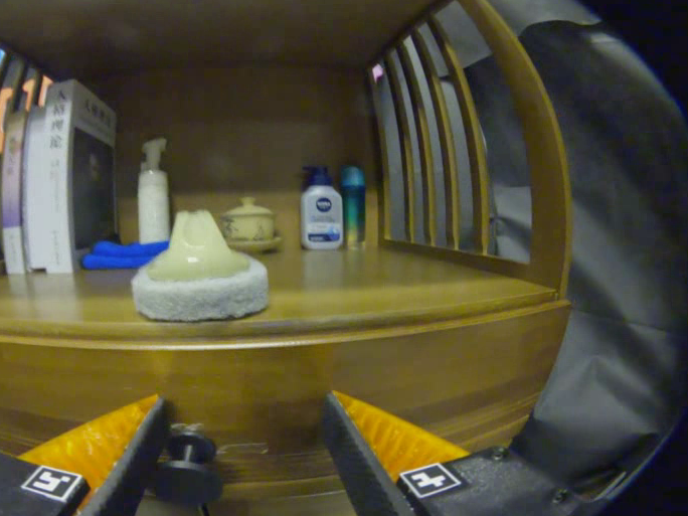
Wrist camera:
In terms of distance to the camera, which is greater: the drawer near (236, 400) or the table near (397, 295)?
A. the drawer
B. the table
B. the table
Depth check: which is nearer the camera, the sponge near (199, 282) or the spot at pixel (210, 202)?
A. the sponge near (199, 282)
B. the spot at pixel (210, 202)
A. the sponge near (199, 282)
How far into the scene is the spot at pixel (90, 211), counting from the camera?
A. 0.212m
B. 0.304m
B. 0.304m
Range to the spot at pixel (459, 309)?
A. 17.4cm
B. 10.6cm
A. 17.4cm
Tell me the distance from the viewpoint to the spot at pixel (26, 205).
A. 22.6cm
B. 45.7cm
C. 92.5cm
A. 22.6cm
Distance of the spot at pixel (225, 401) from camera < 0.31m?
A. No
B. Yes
B. Yes
